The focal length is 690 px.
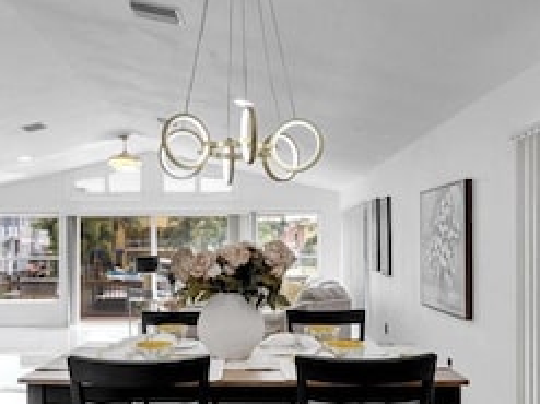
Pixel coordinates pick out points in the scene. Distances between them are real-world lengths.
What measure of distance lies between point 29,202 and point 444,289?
7983mm

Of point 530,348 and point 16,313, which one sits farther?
point 16,313

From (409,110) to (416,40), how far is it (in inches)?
59.7

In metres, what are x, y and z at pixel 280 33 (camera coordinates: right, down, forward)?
(0.06, -0.95, 4.01)

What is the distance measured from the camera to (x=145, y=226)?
438 inches

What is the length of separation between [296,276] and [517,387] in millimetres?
7518

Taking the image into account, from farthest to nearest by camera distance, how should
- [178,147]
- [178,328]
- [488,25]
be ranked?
1. [178,147]
2. [178,328]
3. [488,25]

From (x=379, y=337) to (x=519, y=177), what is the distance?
4.56 meters

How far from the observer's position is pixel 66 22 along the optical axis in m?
4.77

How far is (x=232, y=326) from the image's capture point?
8.89 ft

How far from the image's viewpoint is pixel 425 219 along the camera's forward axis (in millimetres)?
5686

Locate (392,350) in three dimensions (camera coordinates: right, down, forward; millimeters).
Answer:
(464, 567, 2566)

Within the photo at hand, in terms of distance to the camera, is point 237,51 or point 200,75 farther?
point 200,75

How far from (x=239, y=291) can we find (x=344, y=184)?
25.9 feet

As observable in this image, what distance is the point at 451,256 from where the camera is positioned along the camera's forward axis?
4866mm

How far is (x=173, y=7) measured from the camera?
4002mm

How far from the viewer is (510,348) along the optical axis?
390 centimetres

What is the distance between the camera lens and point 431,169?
18.6 feet

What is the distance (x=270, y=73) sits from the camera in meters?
4.96

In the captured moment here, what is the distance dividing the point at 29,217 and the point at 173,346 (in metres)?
9.08

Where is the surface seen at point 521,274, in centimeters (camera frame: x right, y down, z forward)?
(138, 40, 375)

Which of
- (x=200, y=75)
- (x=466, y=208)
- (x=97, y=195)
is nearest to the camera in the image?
(x=466, y=208)

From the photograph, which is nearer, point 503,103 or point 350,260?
point 503,103
